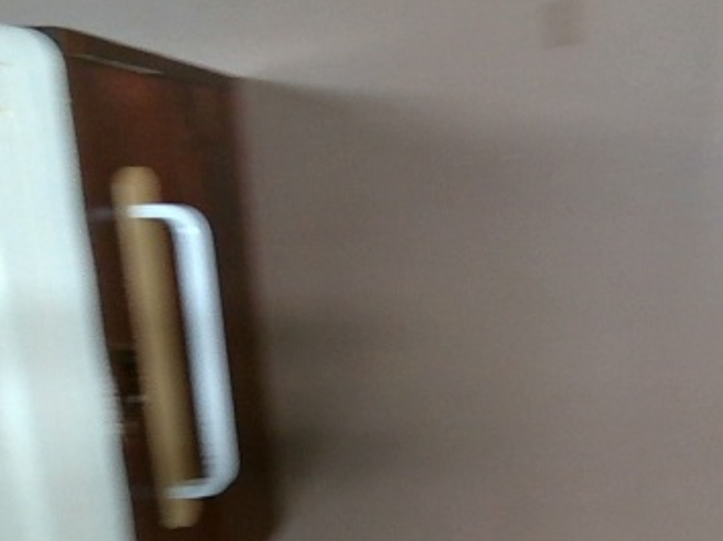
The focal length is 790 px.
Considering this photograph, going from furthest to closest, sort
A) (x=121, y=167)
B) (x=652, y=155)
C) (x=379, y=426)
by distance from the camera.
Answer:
(x=379, y=426), (x=652, y=155), (x=121, y=167)

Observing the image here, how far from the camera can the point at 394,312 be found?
0.576m

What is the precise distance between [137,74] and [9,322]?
0.556ft

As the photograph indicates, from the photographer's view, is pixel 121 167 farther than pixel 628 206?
No

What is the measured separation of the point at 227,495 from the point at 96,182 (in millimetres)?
224

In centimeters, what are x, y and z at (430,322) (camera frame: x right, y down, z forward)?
(5.1, 3.8, 57.0)

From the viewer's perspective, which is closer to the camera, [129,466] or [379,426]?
[129,466]

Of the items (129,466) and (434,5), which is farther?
(434,5)

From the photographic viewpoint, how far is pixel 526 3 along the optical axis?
20.55 inches

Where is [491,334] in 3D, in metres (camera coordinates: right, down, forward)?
(0.094, 0.046, 0.559)

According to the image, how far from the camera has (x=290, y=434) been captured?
2.003 feet

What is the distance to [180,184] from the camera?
0.499 meters

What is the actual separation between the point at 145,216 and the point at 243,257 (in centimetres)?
12.9

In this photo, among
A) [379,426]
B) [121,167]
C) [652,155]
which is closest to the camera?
[121,167]

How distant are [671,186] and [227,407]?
332mm

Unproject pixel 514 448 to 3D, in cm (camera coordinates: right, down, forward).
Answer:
(11.3, 13.2, 56.7)

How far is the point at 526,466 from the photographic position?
567 millimetres

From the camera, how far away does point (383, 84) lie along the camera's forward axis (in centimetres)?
55.4

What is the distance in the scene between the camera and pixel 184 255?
481 millimetres

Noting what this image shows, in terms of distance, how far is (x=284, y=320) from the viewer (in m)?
0.598

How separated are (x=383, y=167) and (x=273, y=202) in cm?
8.4

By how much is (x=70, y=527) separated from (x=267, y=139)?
30.0 cm

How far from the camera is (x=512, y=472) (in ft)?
1.871
